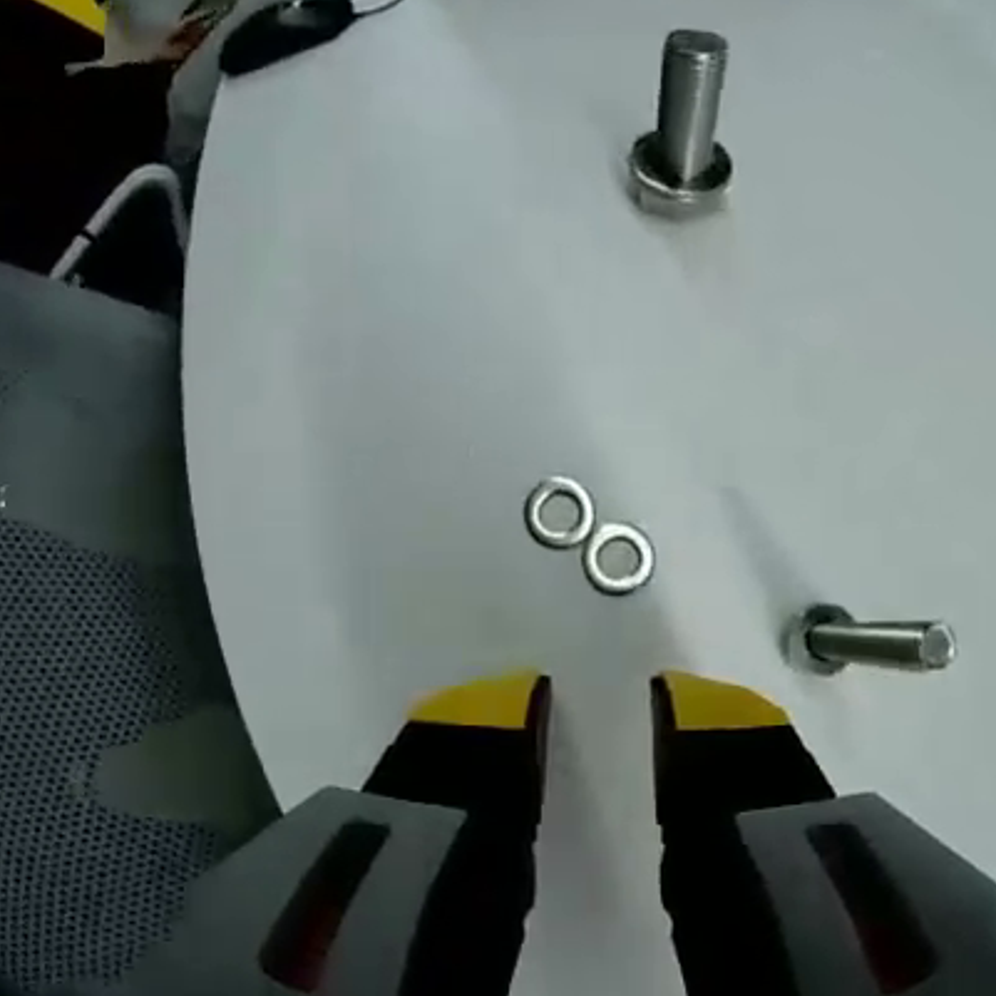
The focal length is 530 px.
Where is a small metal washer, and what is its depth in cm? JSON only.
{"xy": [609, 532], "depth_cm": 14.0}
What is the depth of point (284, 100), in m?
0.228
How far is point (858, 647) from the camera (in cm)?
9.3
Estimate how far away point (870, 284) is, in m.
0.162
